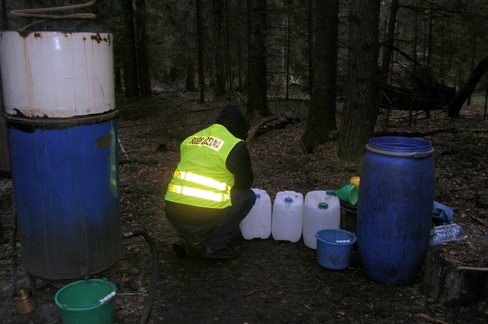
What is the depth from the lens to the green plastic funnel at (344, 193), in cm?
450.8
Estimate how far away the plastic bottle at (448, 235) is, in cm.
395.7
